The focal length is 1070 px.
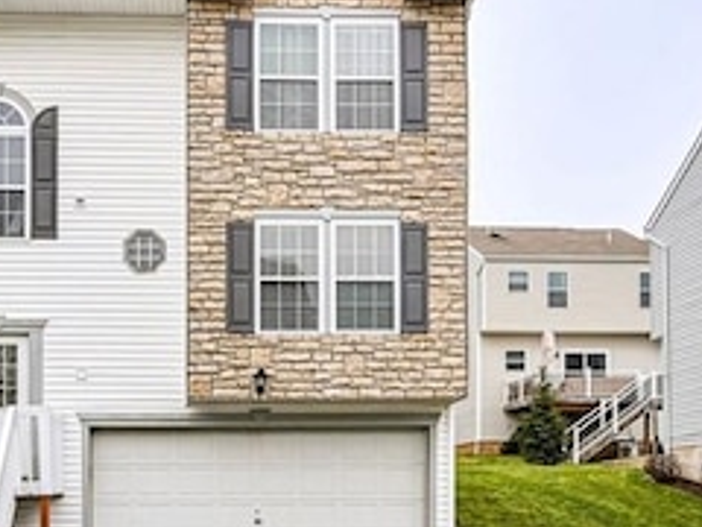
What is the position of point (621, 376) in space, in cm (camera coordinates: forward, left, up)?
(3573, -851, -368)

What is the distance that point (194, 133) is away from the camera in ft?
48.9

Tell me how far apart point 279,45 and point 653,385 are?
61.3 ft

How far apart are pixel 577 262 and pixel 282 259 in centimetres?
2287

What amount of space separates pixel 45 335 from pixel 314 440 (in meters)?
4.08

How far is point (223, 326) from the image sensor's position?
47.7 feet

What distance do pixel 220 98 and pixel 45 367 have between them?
4.47 m

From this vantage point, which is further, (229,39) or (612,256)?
(612,256)

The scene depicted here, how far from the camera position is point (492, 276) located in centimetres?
3570

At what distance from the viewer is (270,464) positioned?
1497 cm

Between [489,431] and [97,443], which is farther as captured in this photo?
[489,431]

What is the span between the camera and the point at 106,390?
14569 millimetres

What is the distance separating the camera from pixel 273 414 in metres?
14.9

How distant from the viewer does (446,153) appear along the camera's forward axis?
50.1 ft

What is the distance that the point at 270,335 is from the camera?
14633 mm

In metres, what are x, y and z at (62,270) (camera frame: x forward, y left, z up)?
(14.64, 4.05, -0.09)

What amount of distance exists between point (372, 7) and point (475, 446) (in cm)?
2050

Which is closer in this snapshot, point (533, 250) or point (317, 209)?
point (317, 209)

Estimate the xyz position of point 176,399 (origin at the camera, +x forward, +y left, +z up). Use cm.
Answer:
(1471, 244, -190)

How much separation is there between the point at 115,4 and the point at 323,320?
526 cm

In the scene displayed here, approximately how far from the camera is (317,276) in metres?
14.8
